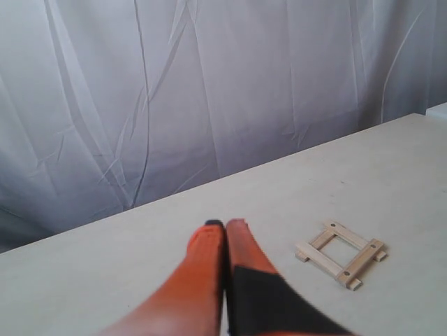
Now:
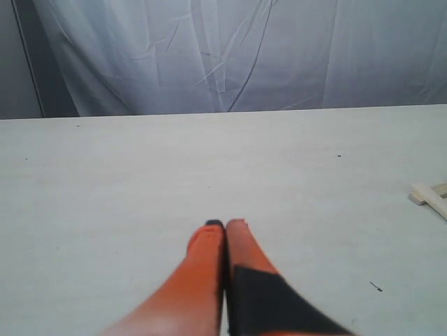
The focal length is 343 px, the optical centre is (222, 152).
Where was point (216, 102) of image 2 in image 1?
[120, 194]
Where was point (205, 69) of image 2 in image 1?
[101, 168]
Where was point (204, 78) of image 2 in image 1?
[103, 177]
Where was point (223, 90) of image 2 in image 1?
[124, 182]
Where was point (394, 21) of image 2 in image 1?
[254, 90]
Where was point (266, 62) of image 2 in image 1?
[158, 147]
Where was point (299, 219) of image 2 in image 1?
hidden
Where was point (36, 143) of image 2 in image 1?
out of view
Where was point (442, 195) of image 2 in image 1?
[318, 248]
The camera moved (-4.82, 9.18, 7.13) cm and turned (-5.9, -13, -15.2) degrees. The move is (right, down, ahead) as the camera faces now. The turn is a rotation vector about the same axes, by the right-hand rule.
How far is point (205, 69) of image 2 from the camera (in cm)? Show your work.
In image 1: (101, 168)
Lens distortion: small
Without the rotation = (101, 168) rotated by (5.9, 13, 15.2) degrees = (187, 112)
Disparity in y = 112 − 69 = 43 px
Pixels from centre = 112 − 152 = -40 px
Depth = (focal length × move down − pixels from centre × move ahead) / disparity = (343 × 9.18 − (-40) × 7.13) / 43 = (3148.74 − (-285.2)) / 43 = 3433.94 / 43 = 79.9 cm
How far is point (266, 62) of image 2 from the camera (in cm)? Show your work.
In image 1: (158, 147)
Lens distortion: small
Without the rotation = (158, 147) rotated by (5.9, 13, 15.2) degrees = (244, 106)
Disparity in y = 106 − 62 = 44 px
Pixels from centre = 106 − 152 = -46 px
Depth = (focal length × move down − pixels from centre × move ahead) / disparity = (343 × 9.18 − (-46) × 7.13) / 44 = (3148.74 − (-327.98)) / 44 = 3476.72 / 44 = 79.0 cm
